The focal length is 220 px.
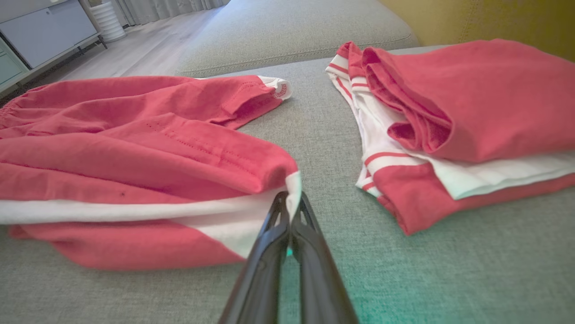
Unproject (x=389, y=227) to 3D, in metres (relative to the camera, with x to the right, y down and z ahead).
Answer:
(0.054, 0.025, 0.118)

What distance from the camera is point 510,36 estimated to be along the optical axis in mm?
367

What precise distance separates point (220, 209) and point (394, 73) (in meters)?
0.145

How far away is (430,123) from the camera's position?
0.126 meters

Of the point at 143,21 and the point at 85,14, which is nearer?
the point at 85,14

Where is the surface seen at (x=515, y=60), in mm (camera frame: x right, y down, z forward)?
(170, -90, 156)

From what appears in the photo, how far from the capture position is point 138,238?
0.113 meters

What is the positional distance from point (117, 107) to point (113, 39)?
3308mm

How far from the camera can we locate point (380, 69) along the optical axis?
172 mm

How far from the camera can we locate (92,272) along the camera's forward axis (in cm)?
12.2

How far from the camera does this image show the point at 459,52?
0.569 feet

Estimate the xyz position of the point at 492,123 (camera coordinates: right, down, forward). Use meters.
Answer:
(0.119, -0.033, 0.125)

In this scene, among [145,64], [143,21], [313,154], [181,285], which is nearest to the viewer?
[181,285]

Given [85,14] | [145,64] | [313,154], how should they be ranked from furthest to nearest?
[85,14], [145,64], [313,154]

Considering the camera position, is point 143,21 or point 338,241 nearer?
point 338,241

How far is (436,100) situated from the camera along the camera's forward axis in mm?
124

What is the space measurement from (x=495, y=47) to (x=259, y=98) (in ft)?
0.646

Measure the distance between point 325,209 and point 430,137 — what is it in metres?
0.072

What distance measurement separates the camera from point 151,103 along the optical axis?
19.4 centimetres

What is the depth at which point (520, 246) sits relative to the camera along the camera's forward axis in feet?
0.341

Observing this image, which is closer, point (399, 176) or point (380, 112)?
point (399, 176)

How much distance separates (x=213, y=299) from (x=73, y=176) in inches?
4.42
